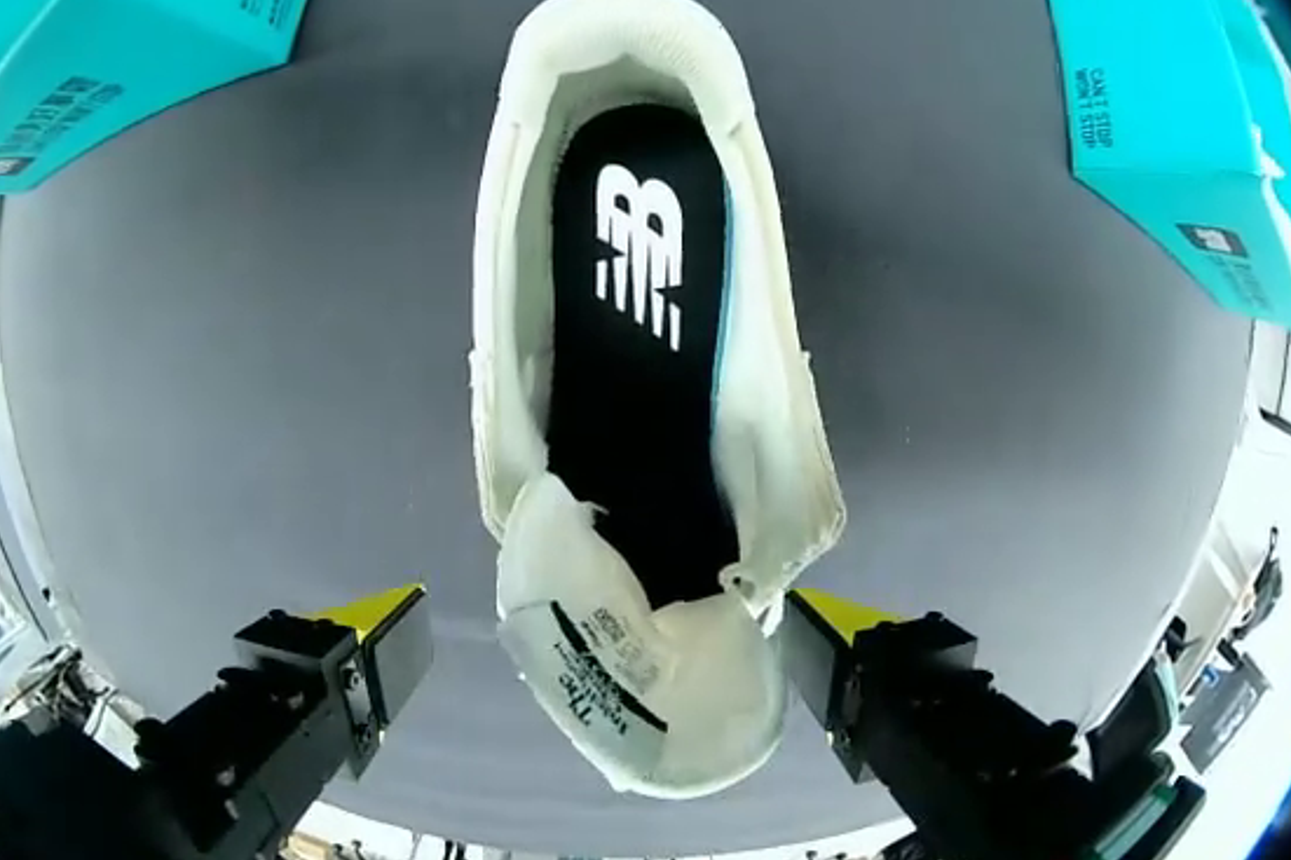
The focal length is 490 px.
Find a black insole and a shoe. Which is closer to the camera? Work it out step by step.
Black insole: pixel (643, 195), depth ≈ 14.2 cm
Shoe: pixel (657, 476), depth ≈ 16.7 cm
Depths: 14.2 < 16.7
Answer: black insole
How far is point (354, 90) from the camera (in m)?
0.16
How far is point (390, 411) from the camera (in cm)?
20.9
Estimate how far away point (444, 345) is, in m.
0.20
